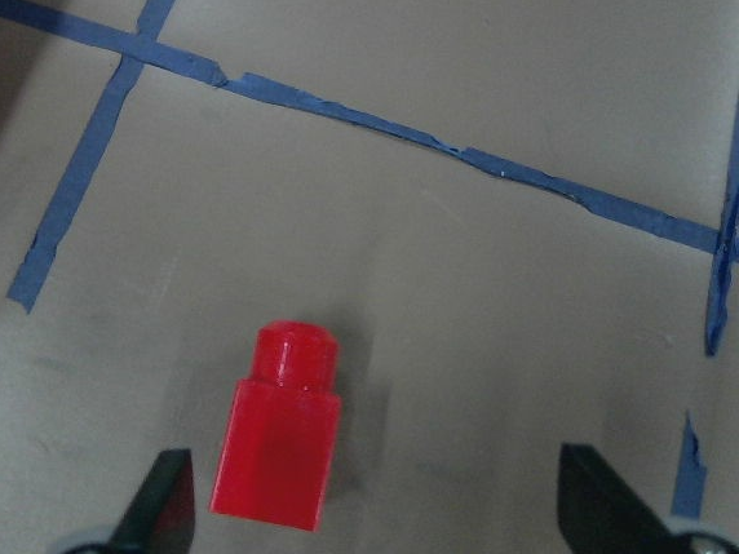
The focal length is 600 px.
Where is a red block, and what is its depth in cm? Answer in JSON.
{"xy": [275, 462], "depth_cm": 16.8}
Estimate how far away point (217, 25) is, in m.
0.23
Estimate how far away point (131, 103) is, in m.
0.23
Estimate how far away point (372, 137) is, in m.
0.23
